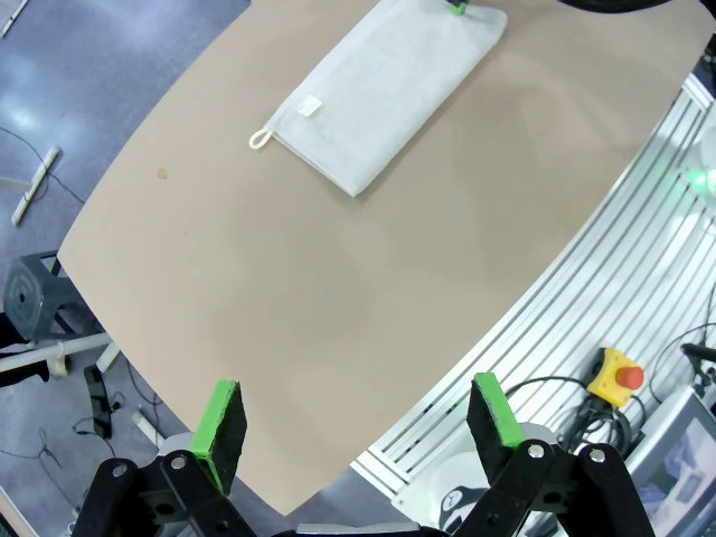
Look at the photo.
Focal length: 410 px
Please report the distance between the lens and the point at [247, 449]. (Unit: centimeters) Approx. 55.0cm.
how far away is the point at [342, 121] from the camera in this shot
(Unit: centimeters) Approx. 52.5cm.
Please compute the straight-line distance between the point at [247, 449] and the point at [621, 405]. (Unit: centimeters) Approx. 60.3cm.
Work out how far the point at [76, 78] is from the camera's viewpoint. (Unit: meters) Approx. 1.572m.
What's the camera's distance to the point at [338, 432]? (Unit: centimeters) Approx. 53.3cm.
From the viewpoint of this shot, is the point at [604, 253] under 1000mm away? Yep.
